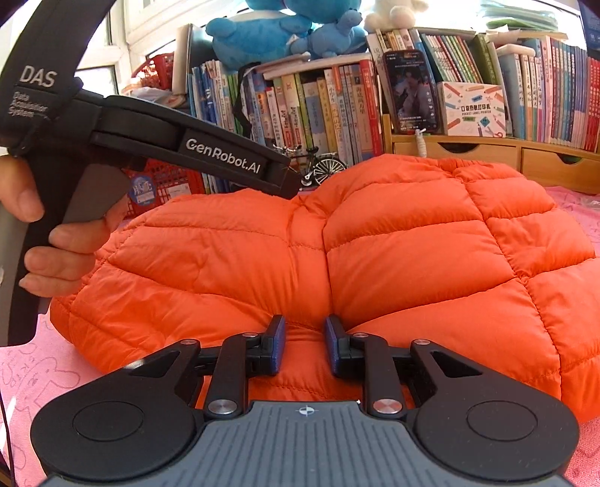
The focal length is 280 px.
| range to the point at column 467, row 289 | 0.124 metres |
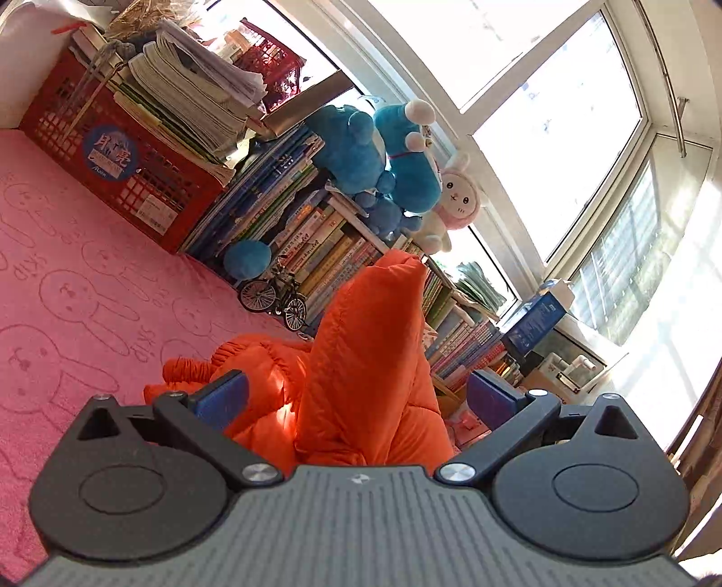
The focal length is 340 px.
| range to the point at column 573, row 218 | 1.127 metres |
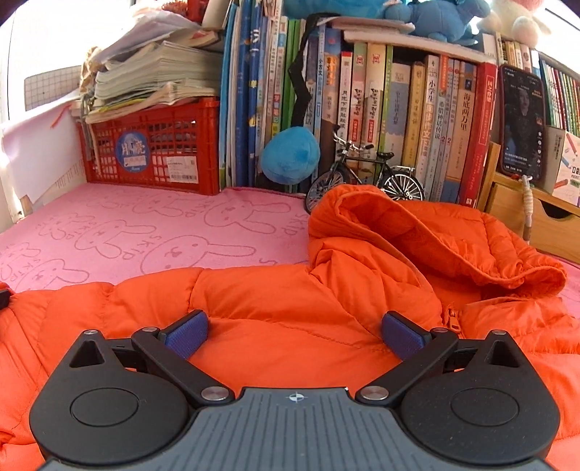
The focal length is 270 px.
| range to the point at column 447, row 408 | 0.046 metres |
